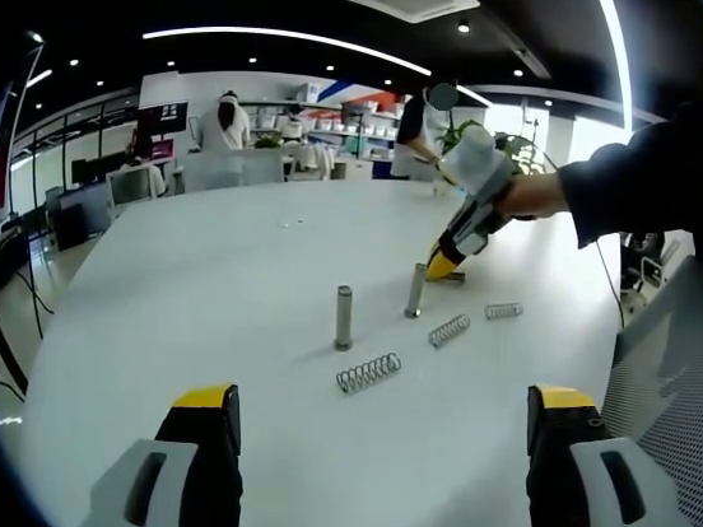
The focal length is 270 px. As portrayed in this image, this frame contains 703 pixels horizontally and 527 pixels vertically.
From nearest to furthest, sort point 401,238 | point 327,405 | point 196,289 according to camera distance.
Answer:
point 327,405, point 196,289, point 401,238

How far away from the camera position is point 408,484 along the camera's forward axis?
0.12m

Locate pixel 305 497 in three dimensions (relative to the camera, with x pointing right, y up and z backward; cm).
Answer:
(-2.9, -13.0, -10.6)

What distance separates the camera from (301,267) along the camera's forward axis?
378mm

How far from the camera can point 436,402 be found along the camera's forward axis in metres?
0.18

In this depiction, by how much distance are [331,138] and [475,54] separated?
2.62 meters

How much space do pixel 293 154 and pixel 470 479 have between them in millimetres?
2525

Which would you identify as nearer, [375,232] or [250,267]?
[250,267]

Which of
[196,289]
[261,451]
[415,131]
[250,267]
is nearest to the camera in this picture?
[261,451]

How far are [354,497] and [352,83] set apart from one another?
15.563 ft

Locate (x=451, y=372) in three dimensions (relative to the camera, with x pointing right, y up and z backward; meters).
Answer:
(0.086, -0.095, -0.209)

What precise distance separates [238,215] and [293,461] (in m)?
0.60

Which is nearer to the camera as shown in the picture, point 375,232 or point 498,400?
point 498,400

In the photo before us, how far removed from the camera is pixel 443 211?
2.681 feet

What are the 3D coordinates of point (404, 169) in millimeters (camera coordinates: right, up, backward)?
(301, 544, -1470)

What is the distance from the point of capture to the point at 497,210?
10.38 inches

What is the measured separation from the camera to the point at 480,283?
0.38 m

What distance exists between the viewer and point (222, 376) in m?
0.18

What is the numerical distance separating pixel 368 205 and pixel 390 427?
0.71 m

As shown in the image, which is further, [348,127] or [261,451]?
[348,127]

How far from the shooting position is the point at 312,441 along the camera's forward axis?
14.4 centimetres

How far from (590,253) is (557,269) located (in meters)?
0.38

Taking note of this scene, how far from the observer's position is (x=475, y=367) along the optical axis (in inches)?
8.41
